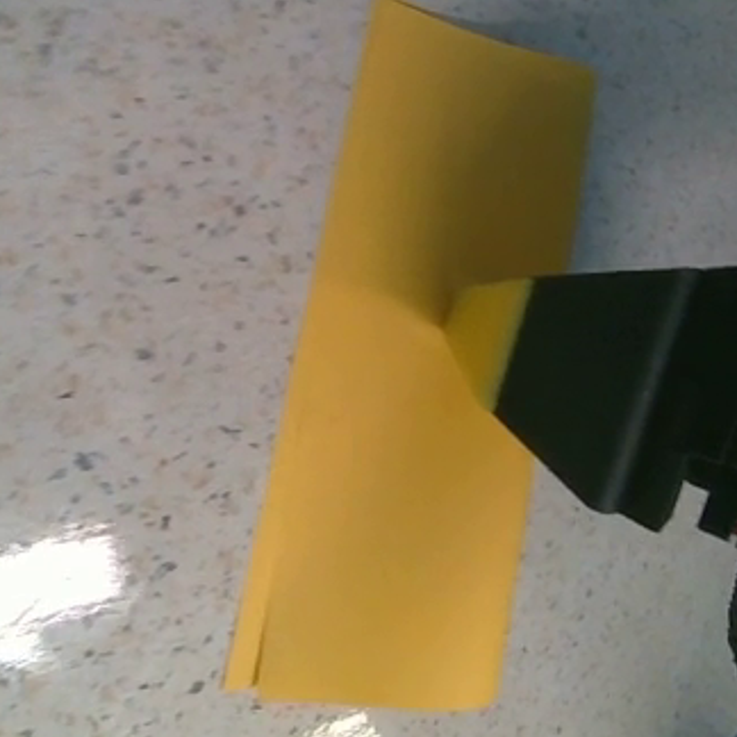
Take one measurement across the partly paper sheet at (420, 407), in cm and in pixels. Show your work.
True size ≈ 20.6 cm
Edges: (356, 703), (499, 45)
Apparent size = sqrt((499 - 356)^2 + (703 - 45)^2) = 673 px
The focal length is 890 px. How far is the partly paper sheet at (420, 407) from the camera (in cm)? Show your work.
Distance = focal length * true size / apparent size = 890 * 20.6 / 673 = 27.2 cm
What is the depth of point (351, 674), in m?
0.264
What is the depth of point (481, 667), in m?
0.312
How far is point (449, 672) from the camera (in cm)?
29.8
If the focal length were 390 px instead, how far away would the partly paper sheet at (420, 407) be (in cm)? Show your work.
Distance = focal length * true size / apparent size = 390 * 20.6 / 673 = 11.9 cm
